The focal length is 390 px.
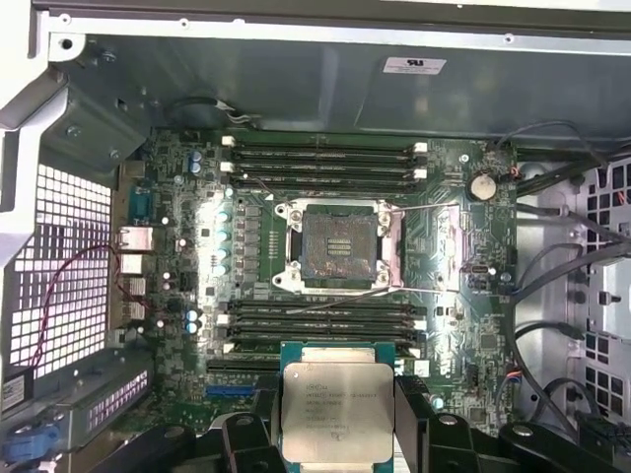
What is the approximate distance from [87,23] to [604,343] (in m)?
0.389

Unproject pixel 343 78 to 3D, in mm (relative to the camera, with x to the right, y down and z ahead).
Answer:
(16, -93, 222)

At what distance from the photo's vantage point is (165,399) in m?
0.296

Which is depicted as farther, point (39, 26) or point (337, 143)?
point (337, 143)

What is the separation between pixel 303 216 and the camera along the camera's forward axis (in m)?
0.309

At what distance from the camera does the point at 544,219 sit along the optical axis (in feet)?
1.086

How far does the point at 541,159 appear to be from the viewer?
332mm

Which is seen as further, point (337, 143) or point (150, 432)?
point (337, 143)

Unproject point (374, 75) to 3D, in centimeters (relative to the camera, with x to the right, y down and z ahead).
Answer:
(3.3, -9.3, 21.7)

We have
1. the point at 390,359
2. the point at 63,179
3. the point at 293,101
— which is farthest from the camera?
the point at 293,101

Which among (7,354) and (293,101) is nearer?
(7,354)

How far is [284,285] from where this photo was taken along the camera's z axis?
12.17 inches

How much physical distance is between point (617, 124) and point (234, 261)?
0.299 m

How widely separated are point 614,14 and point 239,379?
0.312m

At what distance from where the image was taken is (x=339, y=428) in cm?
14.5

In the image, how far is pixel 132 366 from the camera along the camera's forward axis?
27.5cm

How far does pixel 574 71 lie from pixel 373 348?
0.169 m

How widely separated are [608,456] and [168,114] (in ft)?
1.206

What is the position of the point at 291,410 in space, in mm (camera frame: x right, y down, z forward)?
(-9, 63, 145)

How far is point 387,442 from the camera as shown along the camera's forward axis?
14.5 cm

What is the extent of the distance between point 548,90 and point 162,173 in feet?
0.899

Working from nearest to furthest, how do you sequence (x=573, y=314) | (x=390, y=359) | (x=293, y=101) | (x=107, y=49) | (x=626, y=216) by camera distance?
(x=390, y=359)
(x=107, y=49)
(x=293, y=101)
(x=626, y=216)
(x=573, y=314)

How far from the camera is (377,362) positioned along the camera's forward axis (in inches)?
5.90
